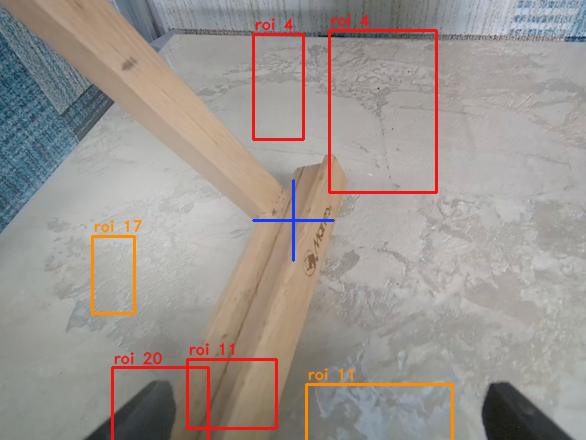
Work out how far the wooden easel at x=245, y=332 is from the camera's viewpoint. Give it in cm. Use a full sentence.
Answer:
The distance between the camera and the wooden easel at x=245, y=332 comes out to 12.1cm.
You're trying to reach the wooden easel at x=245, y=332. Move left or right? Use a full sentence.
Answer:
Aligning the TCP with the wooden easel at x=245, y=332 requires a shift to the left.
